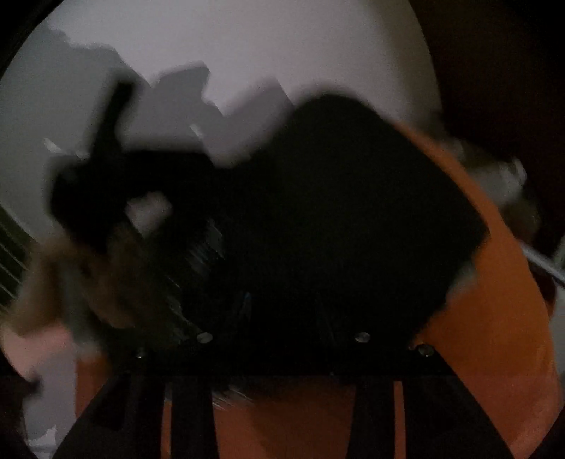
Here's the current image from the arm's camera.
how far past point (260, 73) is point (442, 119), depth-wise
7.8 cm.

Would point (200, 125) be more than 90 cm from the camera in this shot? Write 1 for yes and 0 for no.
0

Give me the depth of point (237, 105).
49.0 cm.

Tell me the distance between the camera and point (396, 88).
48.8 cm.

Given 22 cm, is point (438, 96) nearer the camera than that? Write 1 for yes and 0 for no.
0

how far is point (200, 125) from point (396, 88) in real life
60.2 cm.

